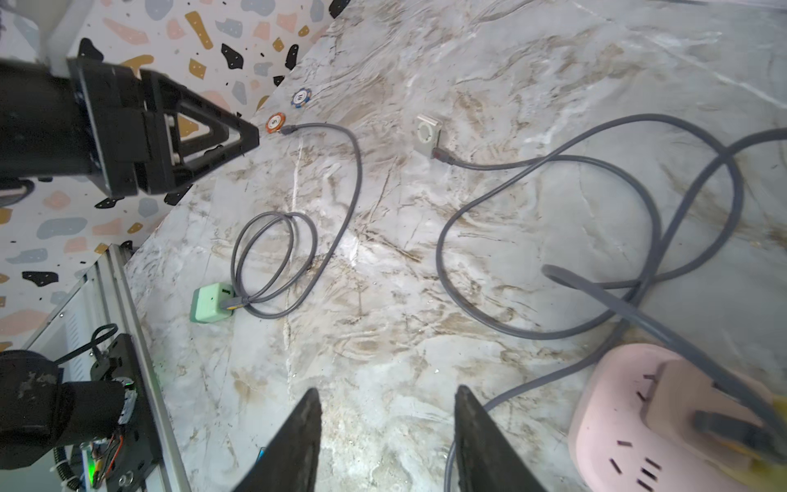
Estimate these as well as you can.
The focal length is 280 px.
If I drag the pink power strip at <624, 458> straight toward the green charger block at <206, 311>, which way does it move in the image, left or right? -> left
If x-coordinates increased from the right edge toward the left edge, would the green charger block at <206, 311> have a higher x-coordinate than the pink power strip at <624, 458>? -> yes
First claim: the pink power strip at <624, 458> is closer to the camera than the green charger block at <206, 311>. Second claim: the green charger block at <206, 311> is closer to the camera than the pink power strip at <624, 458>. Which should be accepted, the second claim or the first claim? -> the first claim
